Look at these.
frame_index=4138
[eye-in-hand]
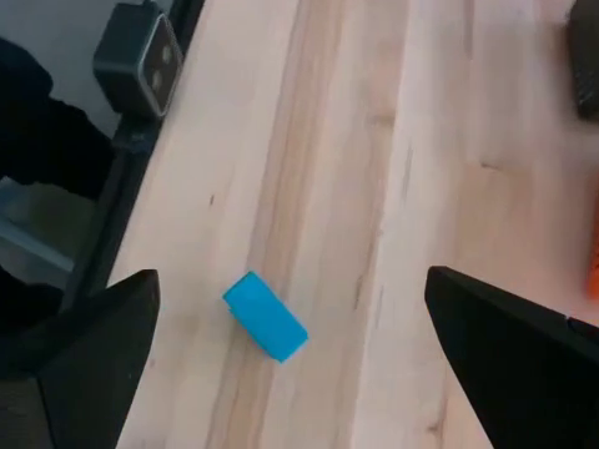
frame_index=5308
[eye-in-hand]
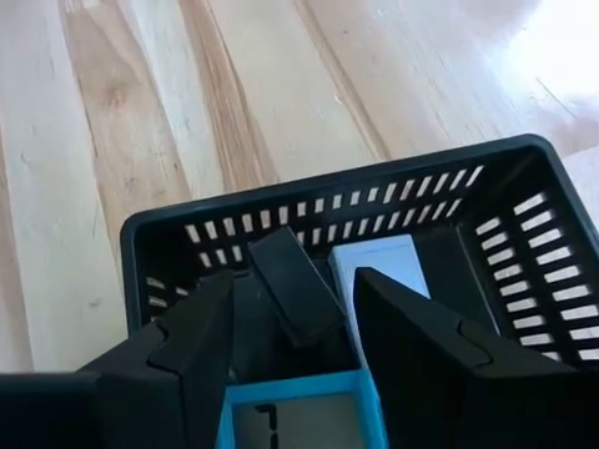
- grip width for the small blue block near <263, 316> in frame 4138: 2 centimeters.
